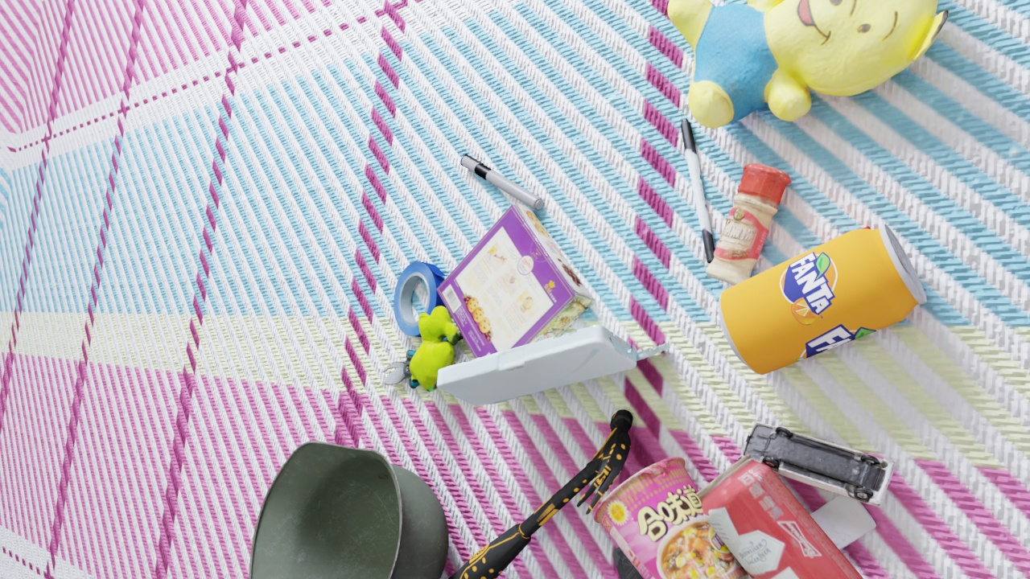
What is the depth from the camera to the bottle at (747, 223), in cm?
66.3
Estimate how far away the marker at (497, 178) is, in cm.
87.7
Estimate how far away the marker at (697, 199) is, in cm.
71.6
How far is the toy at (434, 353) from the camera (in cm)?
86.0
